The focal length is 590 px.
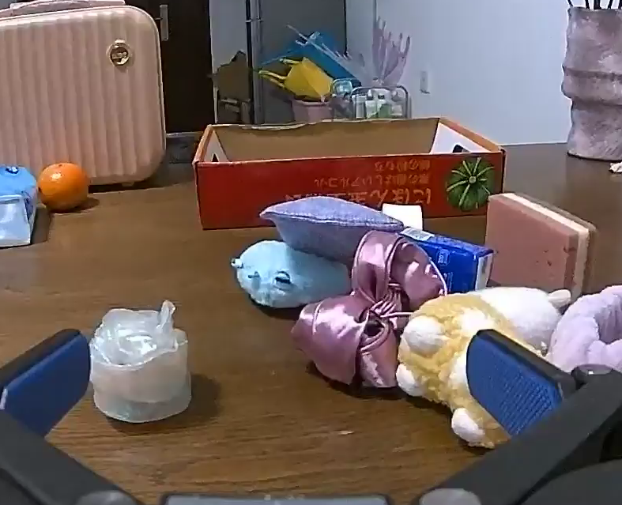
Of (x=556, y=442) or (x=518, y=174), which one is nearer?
(x=556, y=442)

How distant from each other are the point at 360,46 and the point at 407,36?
29.57 inches

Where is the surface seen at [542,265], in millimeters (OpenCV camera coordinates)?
(171, 12, 414)

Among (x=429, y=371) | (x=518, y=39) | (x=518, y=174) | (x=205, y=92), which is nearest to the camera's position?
(x=429, y=371)

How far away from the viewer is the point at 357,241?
407 mm

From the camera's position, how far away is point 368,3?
277.7 centimetres

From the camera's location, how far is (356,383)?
34.9cm

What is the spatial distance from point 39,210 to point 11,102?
148mm

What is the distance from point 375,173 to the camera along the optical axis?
0.598 m

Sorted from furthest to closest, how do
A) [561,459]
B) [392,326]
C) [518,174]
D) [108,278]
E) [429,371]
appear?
[518,174], [108,278], [392,326], [429,371], [561,459]

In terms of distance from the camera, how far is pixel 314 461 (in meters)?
0.289

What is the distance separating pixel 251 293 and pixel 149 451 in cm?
16.4

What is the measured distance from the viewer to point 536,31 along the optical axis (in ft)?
4.482

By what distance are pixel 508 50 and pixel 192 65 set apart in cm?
377.3

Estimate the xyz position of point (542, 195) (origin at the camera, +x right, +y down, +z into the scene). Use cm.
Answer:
(28.9, -6.6, 69.7)

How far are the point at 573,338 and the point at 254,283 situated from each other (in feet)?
0.738

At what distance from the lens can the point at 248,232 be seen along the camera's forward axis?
0.591 m

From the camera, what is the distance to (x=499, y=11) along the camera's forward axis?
5.058ft

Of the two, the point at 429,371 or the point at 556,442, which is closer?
the point at 556,442

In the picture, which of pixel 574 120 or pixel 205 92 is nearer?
pixel 574 120

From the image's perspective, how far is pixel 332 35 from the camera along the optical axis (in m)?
3.241

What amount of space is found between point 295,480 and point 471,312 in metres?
0.127

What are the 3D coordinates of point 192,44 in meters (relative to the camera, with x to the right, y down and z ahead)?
(-1.003, -1.755, 4.731)
